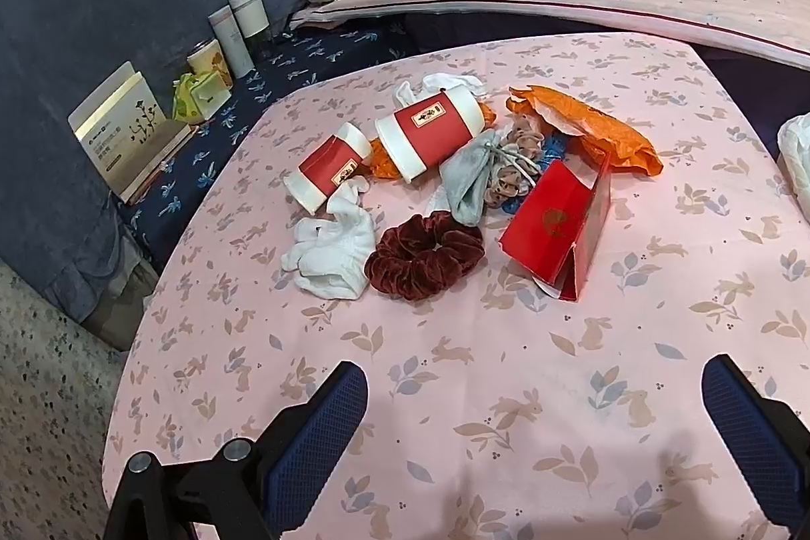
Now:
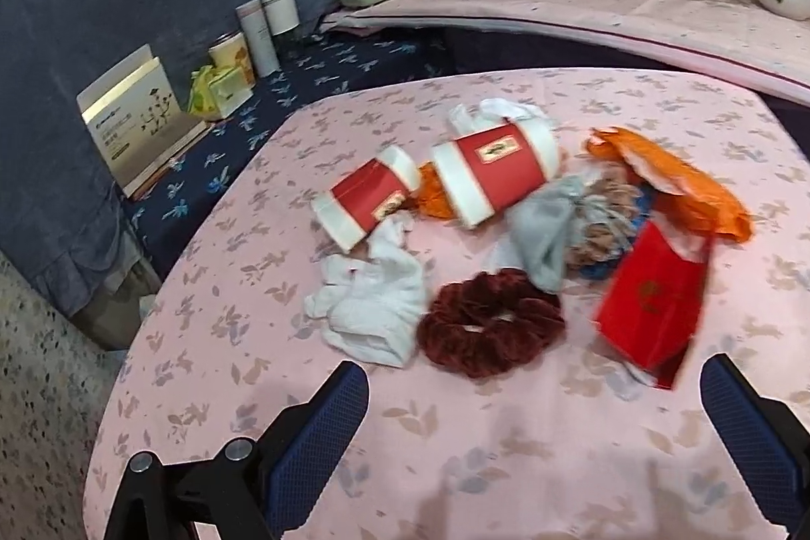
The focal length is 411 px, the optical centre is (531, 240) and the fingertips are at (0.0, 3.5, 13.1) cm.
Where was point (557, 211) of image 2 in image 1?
[474, 159]
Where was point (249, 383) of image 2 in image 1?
[238, 331]
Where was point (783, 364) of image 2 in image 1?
[687, 278]
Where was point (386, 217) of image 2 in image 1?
[343, 182]
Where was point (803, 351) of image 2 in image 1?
[709, 267]
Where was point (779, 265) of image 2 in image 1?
[689, 193]
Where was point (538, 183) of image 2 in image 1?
[465, 139]
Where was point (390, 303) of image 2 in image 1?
[346, 247]
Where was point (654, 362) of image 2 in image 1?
[557, 277]
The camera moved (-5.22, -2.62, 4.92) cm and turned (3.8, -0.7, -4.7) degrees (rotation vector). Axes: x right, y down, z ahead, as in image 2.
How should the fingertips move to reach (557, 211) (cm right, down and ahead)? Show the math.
In image 1: (474, 159)
Lens distortion: small
Corrected for the turn = (474, 159) rotated by (-3.8, 0.7, 4.7) degrees = (485, 183)
Disparity in x = 485 - 557 = -72 px
Pixels from centre = 485 - 531 = -46 px
Depth = (focal length × move right - pixels from centre × move ahead) / disparity = (411 × (-5.22) - (-46) × 4.92) / (-72) = (-2145.42 - (-226.32)) / (-72) = -1919.1 / (-72) = 26.7 cm
Right of the camera = (x - centre x) × depth / focal length = (557 - 531) × 26.7 / 411 = 1.7 cm
Down from the camera = (y - centre y) × depth / focal length = (211 - 240) × 26.7 / 411 = -1.9 cm
From the fingertips = (right, down, depth) - fingertips = (1.7, -1.9, 26.7) - (0.0, 3.5, 13.1) = (1.7, -5.4, 13.6) cm
Between the fingers? no
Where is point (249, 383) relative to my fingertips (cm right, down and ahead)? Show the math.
In image 1: (238, 331)
Lens distortion: too large to triangulate
Depth by eye ≈ 23.0 cm
Right of the camera ≈ -20.2 cm
Down from the camera ≈ 10.2 cm
From the fingertips = (right, down, depth) - fingertips = (-20.2, 10.2, 23.0) - (0.0, 3.5, 13.1) = (-20.2, 6.7, 9.9) cm
Between the fingers? no
